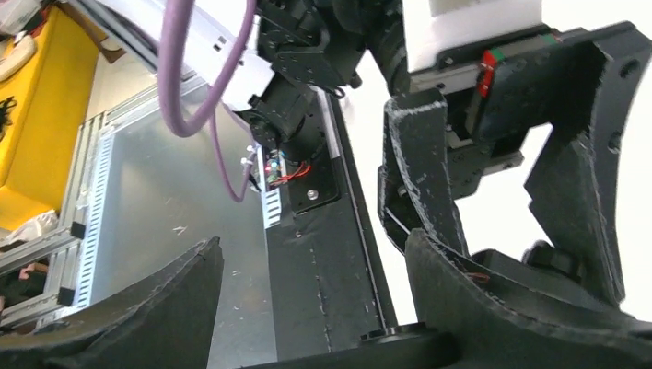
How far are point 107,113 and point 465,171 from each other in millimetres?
880

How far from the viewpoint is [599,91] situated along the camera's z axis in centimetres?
16.0

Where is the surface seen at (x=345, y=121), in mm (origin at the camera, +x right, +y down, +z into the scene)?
(28, -91, 573)

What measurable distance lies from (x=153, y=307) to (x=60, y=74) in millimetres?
3069

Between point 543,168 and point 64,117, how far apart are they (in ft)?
9.219

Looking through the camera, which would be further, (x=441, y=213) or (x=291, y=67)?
(x=291, y=67)

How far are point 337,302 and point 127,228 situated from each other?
1.372ft

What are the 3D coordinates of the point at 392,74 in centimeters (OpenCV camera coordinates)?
(3.3, -5.5, 20.0)

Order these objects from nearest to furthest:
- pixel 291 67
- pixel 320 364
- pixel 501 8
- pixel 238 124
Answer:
pixel 320 364, pixel 501 8, pixel 291 67, pixel 238 124

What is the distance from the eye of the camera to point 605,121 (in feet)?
0.546

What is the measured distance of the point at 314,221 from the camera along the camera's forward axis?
0.514 m

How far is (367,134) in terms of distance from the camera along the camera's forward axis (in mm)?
543

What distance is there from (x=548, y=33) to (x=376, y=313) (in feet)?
1.097

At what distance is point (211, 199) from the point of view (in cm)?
61.6

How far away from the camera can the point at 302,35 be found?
269mm

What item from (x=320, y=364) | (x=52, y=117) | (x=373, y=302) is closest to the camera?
(x=320, y=364)

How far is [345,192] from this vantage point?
1.694 ft

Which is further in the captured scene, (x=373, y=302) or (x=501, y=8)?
(x=373, y=302)

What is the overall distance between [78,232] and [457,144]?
72.4cm

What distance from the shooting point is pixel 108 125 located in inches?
33.34

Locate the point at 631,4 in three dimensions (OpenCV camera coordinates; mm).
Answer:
(359, -212, 473)

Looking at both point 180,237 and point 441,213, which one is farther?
point 180,237

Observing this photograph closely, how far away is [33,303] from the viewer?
65.2 cm
